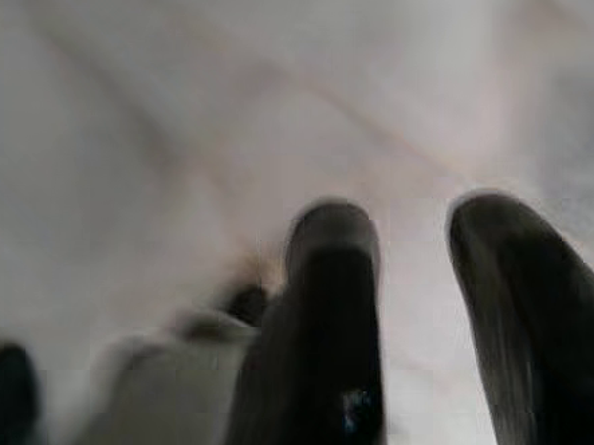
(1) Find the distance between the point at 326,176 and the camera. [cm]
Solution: 64.6 cm or so.
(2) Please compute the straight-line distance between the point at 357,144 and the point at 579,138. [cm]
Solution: Around 28.6 cm.
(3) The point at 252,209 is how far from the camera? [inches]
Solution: I'd say 25.5 in.
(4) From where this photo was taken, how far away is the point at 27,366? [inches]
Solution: Depth: 25.4 in.
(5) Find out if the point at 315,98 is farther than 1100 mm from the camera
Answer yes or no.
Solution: no
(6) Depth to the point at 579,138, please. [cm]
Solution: About 65.0 cm from the camera.
